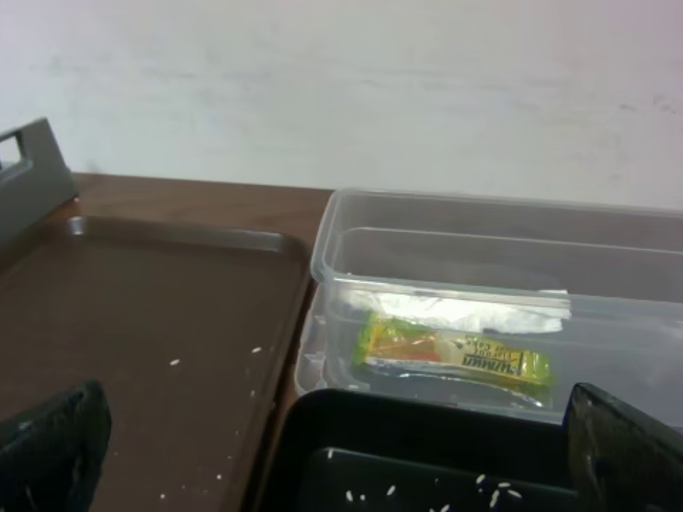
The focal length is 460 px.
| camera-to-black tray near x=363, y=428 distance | 268 millimetres |
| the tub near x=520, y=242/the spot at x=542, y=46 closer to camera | The tub near x=520, y=242 |
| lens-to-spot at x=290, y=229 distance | 514 millimetres |
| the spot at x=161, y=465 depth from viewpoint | 261 millimetres |
